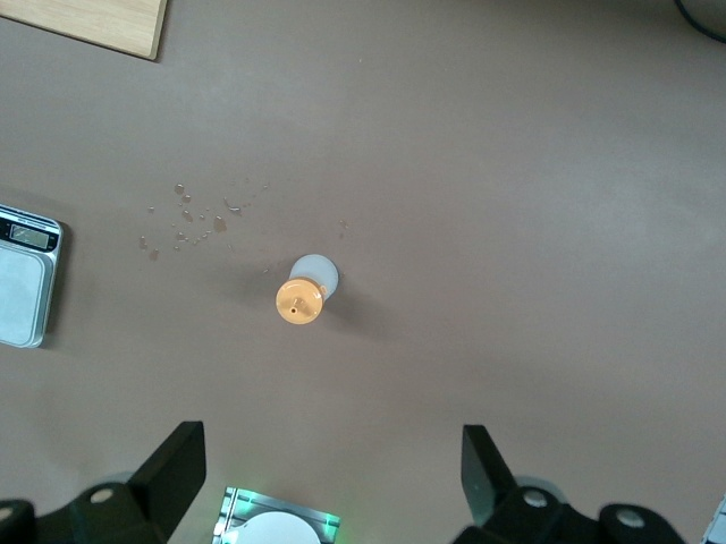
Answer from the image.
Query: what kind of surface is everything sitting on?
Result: it's a smooth, plain greyish-brown surface.
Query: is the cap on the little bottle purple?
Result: no, the cap is a yellowish orange.
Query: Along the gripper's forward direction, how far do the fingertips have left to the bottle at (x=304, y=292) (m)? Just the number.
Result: 0.33
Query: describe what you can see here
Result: a small pale bottle with an orange top stands near the middle of a plain surface, with some droplets of liquid up and to the left of it. a digital scale is partly in view at the left edge, and the corner of a light wooden board shows at the top left. black gripper parts stick in from the bottom, with a clear, green-lit object with a white round part between them.
